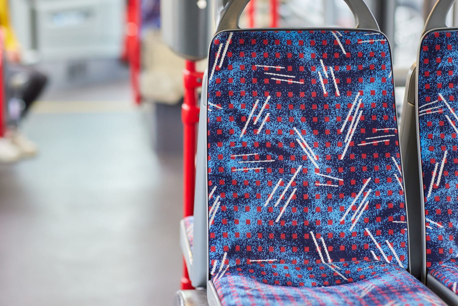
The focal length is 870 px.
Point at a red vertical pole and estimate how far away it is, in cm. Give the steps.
Position in the image: (189, 146)
Endpoints: (186, 288), (191, 61)
Apparent size = √((191 − 186)² + (288 − 61)²) = 227 px
Physical size ≈ 66.3 cm
Depth = focal length × physical size ÷ apparent size = 870 × 66.3 ÷ 227 = 254.1 cm
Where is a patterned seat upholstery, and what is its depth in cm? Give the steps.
Position in the image: (305, 170)
Endpoints: (285, 33), (325, 304)
Apparent size = √((325 − 285)² + (304 − 33)²) = 274 px
Physical size ≈ 67.2 cm
Depth = focal length × physical size ÷ apparent size = 870 × 67.2 ÷ 274 = 213.4 cm
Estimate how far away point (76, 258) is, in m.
3.38
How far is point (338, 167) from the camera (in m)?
2.15
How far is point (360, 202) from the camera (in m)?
2.16
